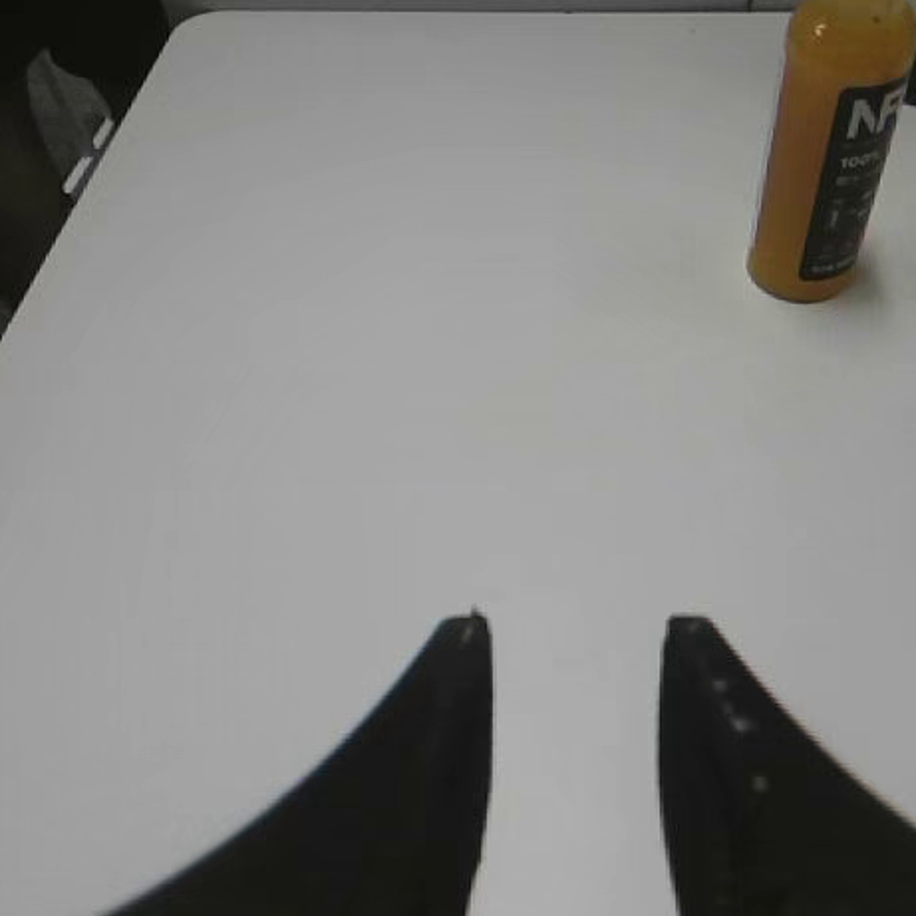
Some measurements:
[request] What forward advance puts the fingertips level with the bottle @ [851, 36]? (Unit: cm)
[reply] about 26 centimetres
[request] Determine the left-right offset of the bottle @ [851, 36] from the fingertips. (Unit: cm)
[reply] right by 10 centimetres
